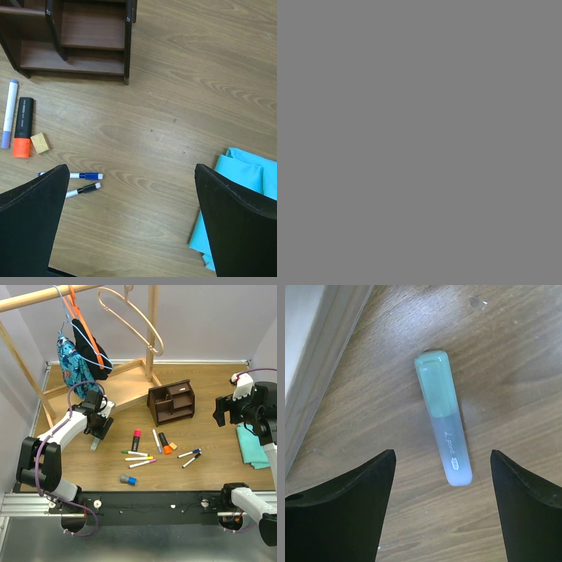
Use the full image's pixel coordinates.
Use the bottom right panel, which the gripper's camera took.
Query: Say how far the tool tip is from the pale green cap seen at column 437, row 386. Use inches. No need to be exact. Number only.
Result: 2
